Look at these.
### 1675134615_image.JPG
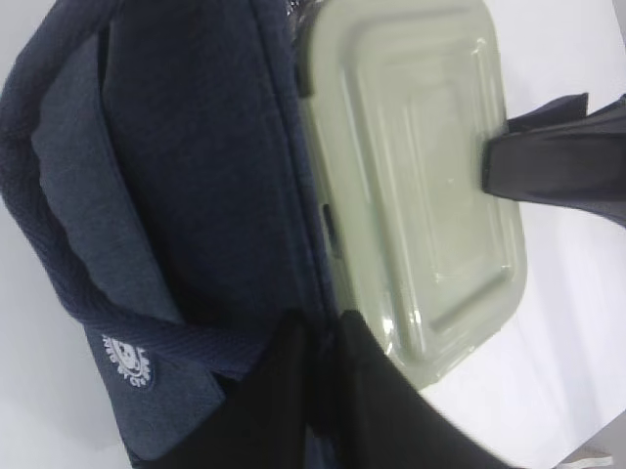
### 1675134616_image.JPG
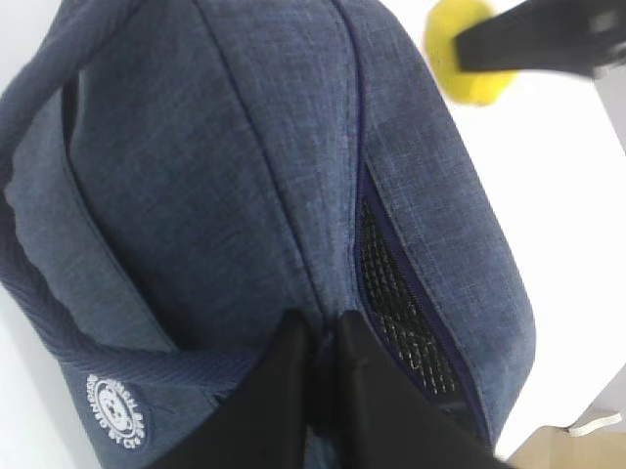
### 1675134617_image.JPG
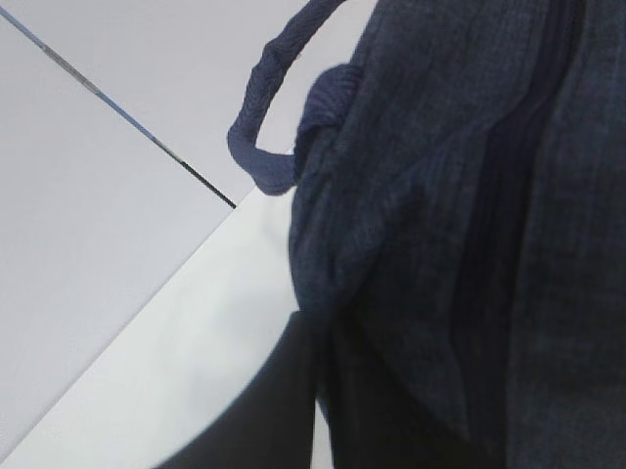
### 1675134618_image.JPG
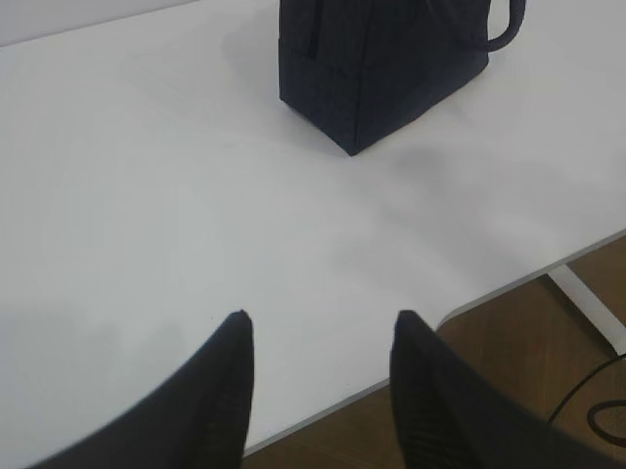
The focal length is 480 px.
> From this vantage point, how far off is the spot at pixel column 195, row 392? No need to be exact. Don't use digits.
eight centimetres
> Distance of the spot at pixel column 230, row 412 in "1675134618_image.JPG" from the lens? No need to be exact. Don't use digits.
nine centimetres
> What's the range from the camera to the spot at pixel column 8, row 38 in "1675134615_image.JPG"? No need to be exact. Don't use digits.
twenty centimetres
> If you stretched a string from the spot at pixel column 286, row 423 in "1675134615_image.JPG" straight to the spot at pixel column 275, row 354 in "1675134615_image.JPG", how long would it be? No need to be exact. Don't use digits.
two centimetres
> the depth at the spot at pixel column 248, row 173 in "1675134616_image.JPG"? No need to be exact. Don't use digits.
eleven centimetres
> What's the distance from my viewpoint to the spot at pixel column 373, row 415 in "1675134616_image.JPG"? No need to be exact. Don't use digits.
eight centimetres
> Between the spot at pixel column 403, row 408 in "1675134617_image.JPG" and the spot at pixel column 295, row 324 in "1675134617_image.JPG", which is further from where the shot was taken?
the spot at pixel column 295, row 324 in "1675134617_image.JPG"
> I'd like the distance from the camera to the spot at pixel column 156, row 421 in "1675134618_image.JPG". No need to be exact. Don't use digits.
seven centimetres
